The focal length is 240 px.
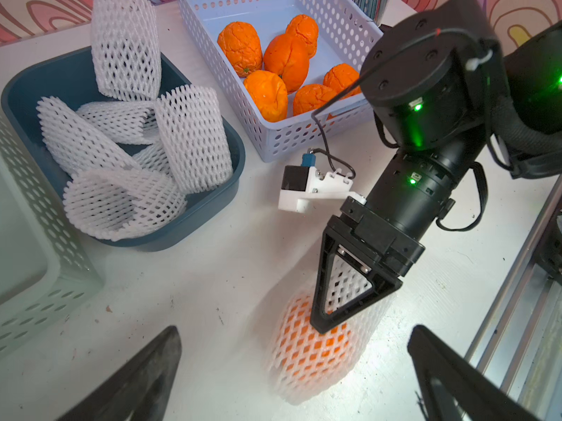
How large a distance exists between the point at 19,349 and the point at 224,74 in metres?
0.347

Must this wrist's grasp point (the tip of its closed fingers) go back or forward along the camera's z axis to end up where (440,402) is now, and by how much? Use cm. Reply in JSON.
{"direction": "back", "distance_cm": 1.8}

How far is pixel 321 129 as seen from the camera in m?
0.309

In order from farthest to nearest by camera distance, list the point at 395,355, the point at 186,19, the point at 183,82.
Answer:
the point at 186,19, the point at 183,82, the point at 395,355

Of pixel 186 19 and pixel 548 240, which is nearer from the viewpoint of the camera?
pixel 548 240

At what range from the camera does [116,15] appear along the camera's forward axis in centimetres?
25.0

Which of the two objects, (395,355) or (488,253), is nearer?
(395,355)

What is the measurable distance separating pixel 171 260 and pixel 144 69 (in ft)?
0.646

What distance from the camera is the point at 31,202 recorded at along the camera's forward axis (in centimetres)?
20.6

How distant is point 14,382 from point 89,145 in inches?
7.95

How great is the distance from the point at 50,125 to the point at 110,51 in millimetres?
91

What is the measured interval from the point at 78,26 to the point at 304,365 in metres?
0.565

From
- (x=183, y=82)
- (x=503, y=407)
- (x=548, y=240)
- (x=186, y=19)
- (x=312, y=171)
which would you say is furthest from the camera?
(x=186, y=19)

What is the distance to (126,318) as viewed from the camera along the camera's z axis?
244 mm

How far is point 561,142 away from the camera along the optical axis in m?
0.121

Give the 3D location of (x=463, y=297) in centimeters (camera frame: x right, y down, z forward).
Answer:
(23.2, 10.3, 28.7)

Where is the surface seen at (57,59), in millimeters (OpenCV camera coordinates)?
(-249, -158, 277)

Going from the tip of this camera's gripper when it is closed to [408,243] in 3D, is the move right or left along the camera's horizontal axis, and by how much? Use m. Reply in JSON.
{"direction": "right", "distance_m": 0.082}

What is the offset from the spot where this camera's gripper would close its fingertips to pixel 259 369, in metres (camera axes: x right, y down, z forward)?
(-0.026, 0.098, 0.141)

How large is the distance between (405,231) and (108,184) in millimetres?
227

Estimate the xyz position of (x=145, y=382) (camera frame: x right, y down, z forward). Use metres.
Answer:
(-0.042, 0.051, 0.077)

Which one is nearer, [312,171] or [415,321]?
[312,171]

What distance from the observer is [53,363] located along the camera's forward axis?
0.225 meters

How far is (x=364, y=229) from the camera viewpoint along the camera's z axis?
0.550 feet

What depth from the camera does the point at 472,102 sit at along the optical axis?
0.133 m

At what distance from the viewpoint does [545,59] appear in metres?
0.116

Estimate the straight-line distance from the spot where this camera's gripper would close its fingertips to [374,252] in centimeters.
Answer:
9.1
